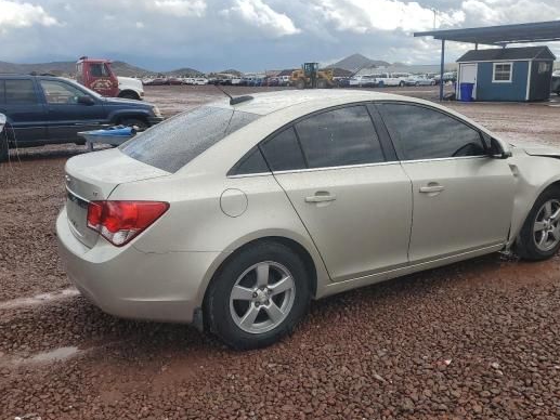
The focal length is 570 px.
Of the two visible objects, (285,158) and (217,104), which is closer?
(285,158)

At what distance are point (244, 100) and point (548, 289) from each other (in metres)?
2.77

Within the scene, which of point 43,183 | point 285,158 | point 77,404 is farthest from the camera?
point 43,183

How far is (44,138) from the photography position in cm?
1155

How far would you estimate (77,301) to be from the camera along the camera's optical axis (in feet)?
14.3

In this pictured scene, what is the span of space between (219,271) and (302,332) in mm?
849

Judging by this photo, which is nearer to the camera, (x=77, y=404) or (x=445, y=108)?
(x=77, y=404)

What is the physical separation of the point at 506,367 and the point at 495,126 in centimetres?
1664

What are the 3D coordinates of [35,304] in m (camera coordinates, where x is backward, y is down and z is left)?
(-4.34, 0.72, 1.86)

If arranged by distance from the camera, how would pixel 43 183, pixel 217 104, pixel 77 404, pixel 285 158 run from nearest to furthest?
pixel 77 404, pixel 285 158, pixel 217 104, pixel 43 183

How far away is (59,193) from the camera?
844 cm

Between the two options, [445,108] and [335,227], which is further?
[445,108]

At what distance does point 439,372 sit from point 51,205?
606 centimetres

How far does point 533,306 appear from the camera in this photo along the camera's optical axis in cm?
407

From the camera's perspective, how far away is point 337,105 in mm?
3875

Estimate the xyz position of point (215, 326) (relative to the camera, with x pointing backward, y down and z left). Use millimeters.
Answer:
(-3316, 682, 380)

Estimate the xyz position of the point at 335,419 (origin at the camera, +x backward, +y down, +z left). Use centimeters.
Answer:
(-283, 106, -28)

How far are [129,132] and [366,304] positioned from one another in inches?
227

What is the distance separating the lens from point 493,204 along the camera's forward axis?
14.5ft

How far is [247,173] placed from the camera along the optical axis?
3415mm

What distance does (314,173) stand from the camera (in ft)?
11.9

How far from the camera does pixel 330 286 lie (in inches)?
147

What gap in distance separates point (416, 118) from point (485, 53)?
1288 inches
